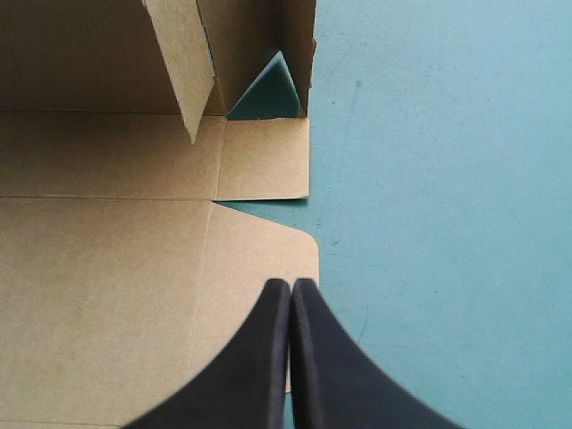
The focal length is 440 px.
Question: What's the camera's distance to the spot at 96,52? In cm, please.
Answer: 33.8 cm.

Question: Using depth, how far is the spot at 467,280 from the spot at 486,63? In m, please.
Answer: 0.251 m.

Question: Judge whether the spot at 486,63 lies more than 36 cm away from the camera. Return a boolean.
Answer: True

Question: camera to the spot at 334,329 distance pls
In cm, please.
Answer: 9.2 cm.

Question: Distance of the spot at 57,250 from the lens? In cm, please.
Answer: 38.0 cm.

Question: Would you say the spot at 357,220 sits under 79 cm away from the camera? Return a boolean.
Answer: True

